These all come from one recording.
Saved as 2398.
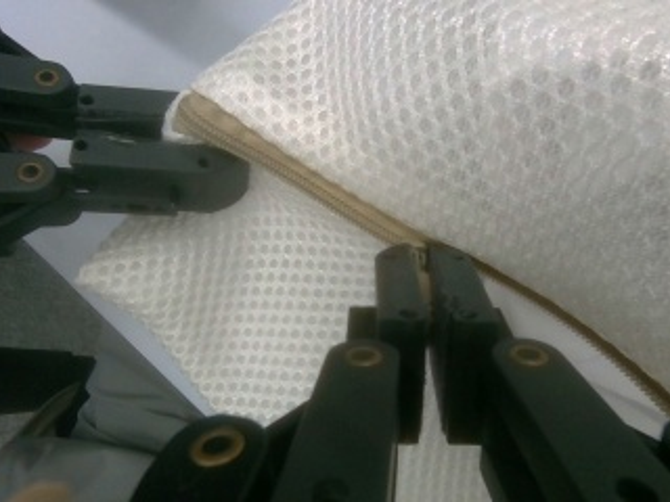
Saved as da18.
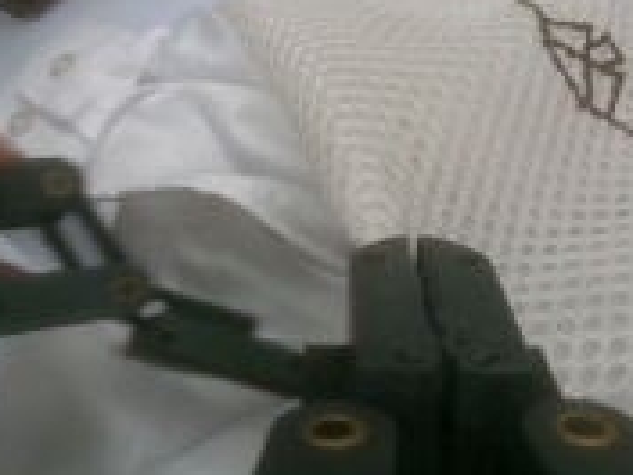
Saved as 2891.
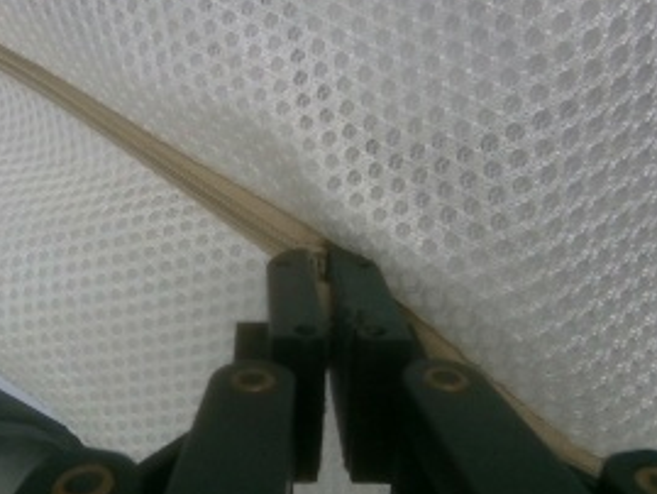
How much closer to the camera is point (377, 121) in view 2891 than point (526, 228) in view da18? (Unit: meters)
0.077
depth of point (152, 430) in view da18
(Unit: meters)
0.228
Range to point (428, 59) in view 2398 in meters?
0.100
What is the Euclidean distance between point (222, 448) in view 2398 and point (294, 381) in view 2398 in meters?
0.077
